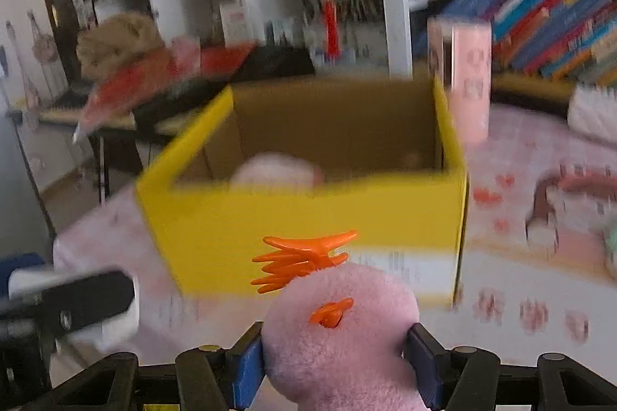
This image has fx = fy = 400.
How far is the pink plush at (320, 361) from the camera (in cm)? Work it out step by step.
True size ≈ 4.1 cm
Opposite edges: (266, 369), (401, 351)
Apparent size = √((401 - 266)² + (369 - 351)²) = 136 px
Distance from the camera = focal length × true size / apparent size = 400 × 4.1 / 136 = 12.1 cm
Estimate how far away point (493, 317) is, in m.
0.29
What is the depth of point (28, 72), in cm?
175.5
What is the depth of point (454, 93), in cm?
45.6
